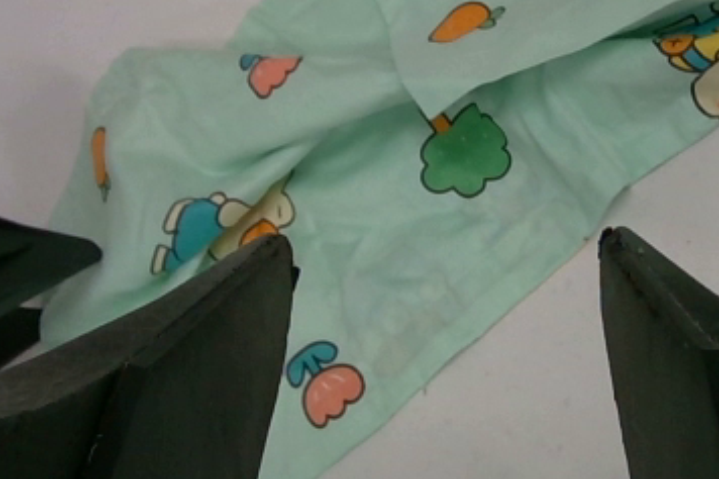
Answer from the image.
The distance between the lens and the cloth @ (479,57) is 35.5 cm.
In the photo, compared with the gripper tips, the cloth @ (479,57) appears higher.
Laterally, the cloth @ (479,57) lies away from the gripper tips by 0.9 cm right.
